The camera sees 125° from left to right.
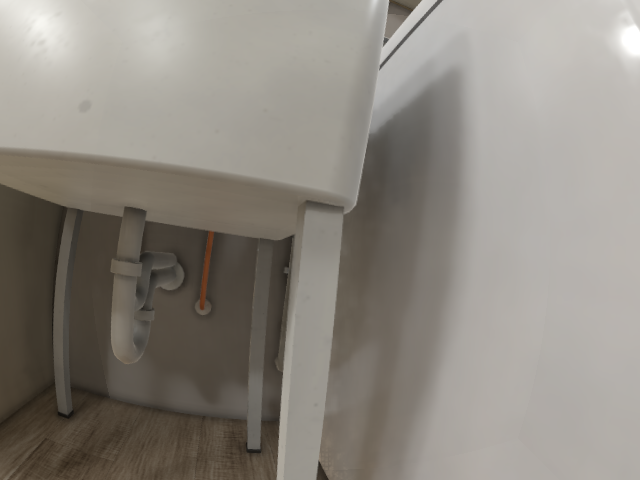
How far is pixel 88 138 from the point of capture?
0.510 feet

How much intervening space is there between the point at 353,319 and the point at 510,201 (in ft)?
1.170

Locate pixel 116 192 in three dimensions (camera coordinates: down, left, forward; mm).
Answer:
(-52, 224, 265)

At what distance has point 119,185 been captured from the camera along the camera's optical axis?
0.751 ft

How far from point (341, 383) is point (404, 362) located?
0.216m

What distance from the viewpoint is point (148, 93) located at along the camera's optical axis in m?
0.168

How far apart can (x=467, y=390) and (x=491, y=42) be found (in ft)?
1.228

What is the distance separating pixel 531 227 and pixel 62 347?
846 millimetres

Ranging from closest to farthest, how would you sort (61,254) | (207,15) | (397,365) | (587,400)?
1. (587,400)
2. (207,15)
3. (397,365)
4. (61,254)

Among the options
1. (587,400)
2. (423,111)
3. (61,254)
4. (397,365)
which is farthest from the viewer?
(61,254)

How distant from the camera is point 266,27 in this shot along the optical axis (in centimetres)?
19.1

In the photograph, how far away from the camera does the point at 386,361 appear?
38.1 cm

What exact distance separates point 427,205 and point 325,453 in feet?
1.765

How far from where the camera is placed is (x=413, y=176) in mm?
392

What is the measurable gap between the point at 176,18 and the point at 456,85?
32.1 cm

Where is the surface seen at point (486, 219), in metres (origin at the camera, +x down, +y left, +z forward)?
(-0.020, -0.161, 0.251)

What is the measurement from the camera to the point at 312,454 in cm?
20.3

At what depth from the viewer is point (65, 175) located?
19.9 cm

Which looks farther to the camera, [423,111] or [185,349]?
[185,349]

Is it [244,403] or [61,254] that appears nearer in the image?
[61,254]

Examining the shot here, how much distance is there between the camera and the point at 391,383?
35.7 centimetres

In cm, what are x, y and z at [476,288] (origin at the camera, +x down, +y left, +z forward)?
(4.7, -15.0, 25.2)

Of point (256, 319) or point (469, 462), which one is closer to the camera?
point (469, 462)
